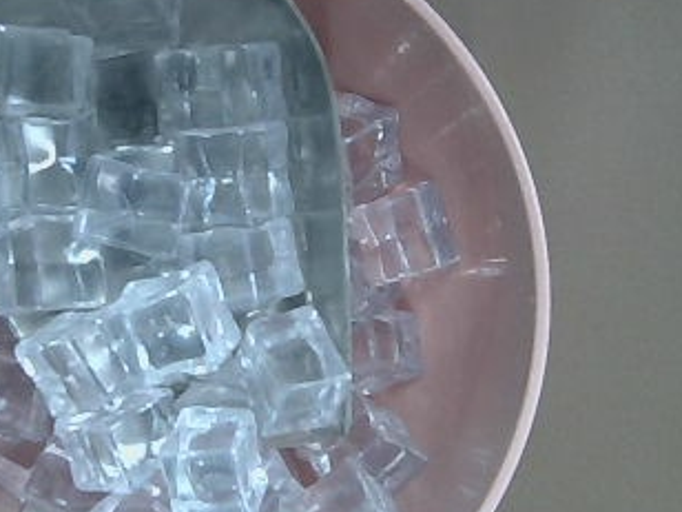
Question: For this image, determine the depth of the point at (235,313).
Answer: 251 millimetres.

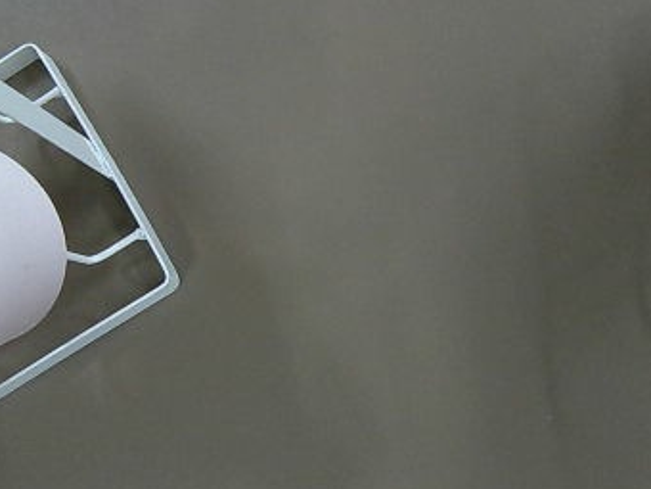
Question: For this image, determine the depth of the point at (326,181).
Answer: 398 millimetres.

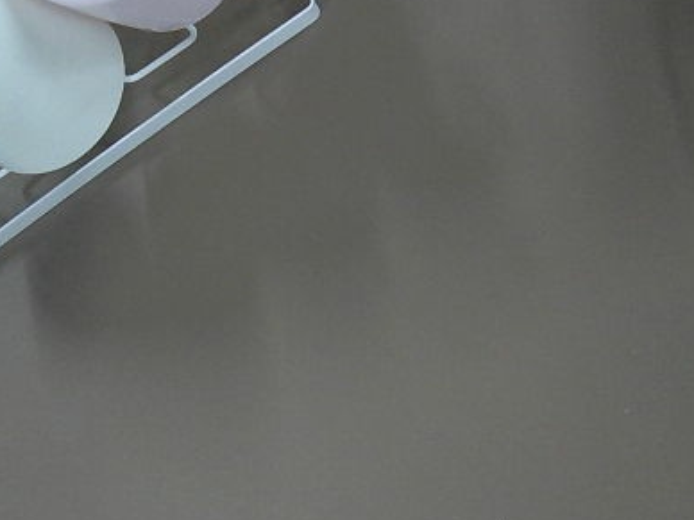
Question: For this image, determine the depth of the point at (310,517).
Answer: 385 millimetres.

